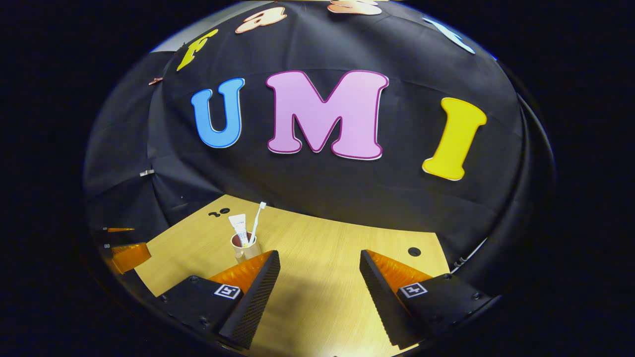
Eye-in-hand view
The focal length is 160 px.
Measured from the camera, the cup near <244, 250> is 37.4 cm away.
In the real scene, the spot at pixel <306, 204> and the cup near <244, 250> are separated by 34.0 cm, point to point.
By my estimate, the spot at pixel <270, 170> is 58.0 cm from the camera.
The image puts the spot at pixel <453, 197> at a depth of 41.7 cm.
